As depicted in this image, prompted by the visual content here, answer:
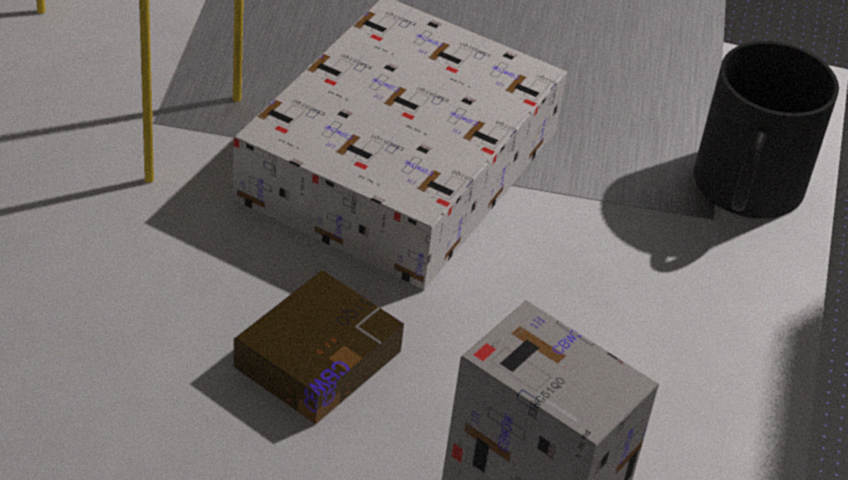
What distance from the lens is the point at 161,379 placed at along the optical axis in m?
1.144

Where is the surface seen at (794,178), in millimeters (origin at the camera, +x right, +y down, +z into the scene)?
(276, -46, 1289)

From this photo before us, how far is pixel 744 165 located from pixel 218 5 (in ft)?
1.548

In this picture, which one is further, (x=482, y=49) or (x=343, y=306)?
(x=482, y=49)

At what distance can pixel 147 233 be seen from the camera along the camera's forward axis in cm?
124.2

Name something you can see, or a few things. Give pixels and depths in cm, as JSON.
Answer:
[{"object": "box", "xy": [398, 139], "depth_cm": 124.4}]

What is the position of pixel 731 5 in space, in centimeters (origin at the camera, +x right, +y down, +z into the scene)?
(52.3, -39.8, 293.5)

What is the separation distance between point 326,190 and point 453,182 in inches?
3.52

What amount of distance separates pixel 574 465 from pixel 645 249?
1.139 feet

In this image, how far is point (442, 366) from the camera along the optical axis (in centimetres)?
117.5

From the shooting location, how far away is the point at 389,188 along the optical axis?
3.955 ft

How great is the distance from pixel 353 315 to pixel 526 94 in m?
0.242

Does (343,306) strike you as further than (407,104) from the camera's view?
No

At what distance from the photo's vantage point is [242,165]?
1244 mm

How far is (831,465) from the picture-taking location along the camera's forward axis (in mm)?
2221

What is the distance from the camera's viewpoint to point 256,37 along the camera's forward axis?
141.6cm

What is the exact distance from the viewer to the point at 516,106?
4.209 ft

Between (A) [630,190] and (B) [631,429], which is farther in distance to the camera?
(A) [630,190]
